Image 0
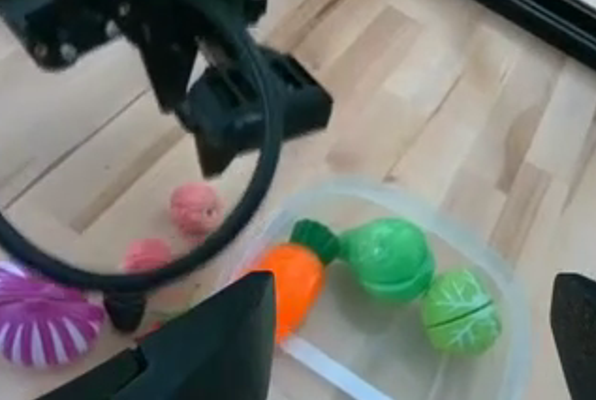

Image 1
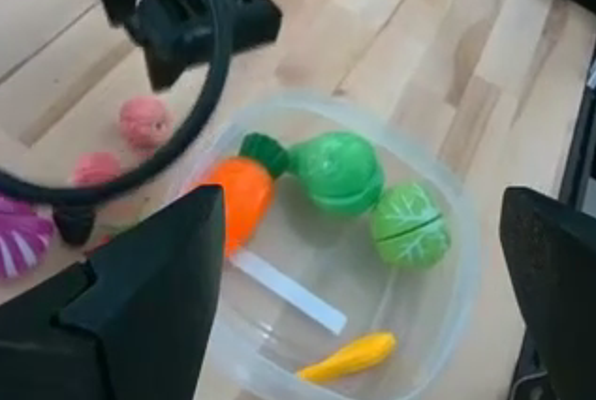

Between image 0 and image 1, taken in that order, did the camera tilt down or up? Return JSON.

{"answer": "down"}

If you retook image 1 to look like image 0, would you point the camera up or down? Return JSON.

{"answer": "up"}

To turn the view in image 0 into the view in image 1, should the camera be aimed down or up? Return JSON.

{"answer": "down"}

